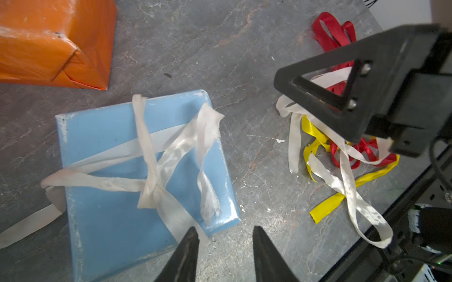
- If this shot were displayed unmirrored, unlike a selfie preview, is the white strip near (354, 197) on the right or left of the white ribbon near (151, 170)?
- Right.
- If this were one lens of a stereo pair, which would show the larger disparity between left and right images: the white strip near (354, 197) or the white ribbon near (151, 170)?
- The white ribbon.
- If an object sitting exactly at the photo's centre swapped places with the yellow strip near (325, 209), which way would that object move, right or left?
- Right.
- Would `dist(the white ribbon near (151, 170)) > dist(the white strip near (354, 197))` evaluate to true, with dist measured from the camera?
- No.
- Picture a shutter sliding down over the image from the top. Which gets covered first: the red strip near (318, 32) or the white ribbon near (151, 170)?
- The red strip.
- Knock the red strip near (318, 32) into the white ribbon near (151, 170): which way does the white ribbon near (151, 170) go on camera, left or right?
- Left.
